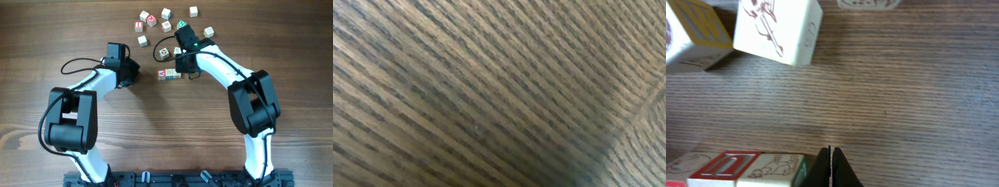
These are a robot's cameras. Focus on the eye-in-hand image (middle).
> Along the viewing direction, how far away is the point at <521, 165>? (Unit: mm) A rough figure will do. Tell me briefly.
It's about 86 millimetres away.
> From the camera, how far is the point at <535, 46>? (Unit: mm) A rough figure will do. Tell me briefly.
I'd estimate 81 millimetres.
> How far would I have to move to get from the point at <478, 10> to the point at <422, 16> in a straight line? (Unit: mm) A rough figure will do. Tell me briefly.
Best guess: 10 millimetres.
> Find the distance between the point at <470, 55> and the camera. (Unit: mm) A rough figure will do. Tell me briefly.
I'd say 76 millimetres.
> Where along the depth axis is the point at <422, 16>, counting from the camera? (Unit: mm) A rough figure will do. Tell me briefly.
Roughly 72 millimetres.
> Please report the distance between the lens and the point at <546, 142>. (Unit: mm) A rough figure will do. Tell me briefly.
Its depth is about 87 millimetres.
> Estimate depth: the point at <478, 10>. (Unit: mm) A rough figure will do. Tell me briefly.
75 millimetres from the camera.
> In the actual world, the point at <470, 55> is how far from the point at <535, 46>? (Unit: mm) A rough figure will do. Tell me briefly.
Roughly 13 millimetres.
